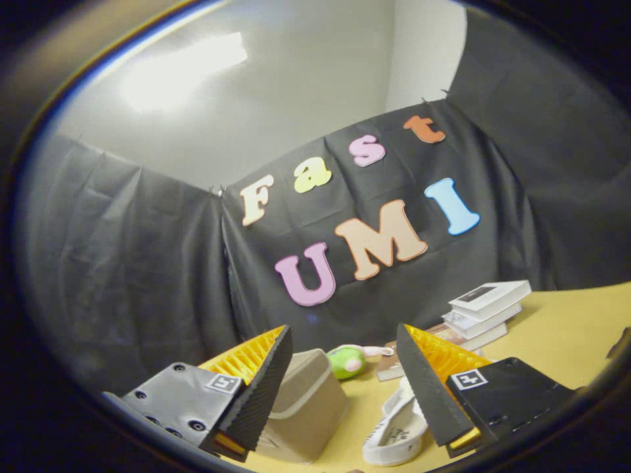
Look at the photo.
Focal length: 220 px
Operator: Distance of the small green plush toy at (346, 361) from the lens (metres)? Roughly is fine.
Robot: The scene depth at the small green plush toy at (346, 361) is 0.5 m.
Operator: Which is closer: the spot at (341, 87), the flat brown book at (389, 368)?
Robot: In the depth comparison of the spot at (341, 87) and the flat brown book at (389, 368), the closer one is the flat brown book at (389, 368).
Operator: Depth to the spot at (237, 121), please. I need it in metres. Roughly is fine.
Robot: In camera coordinates, the spot at (237, 121) has a depth of 1.7 m.
Operator: Along the viewing direction, how far away is the spot at (328, 198) (metres)? Roughly is fine.
Robot: The camera's distance to the spot at (328, 198) comes out to 1.2 m.
Operator: How far are the spot at (237, 121) and the spot at (341, 87) from each other (metres)? Roughly is fine.
Robot: The spot at (237, 121) and the spot at (341, 87) sit about 1.1 m from each other.
Operator: In this picture, how far from the camera is the spot at (278, 142) (metres)? Roughly is fine.
Robot: Measured from the camera, the spot at (278, 142) is 2.0 m away.
Operator: Depth estimate for the spot at (438, 249), please. I need it in metres. Roughly is fine.
Robot: From the viewpoint of this photo, the spot at (438, 249) is 0.9 m away.
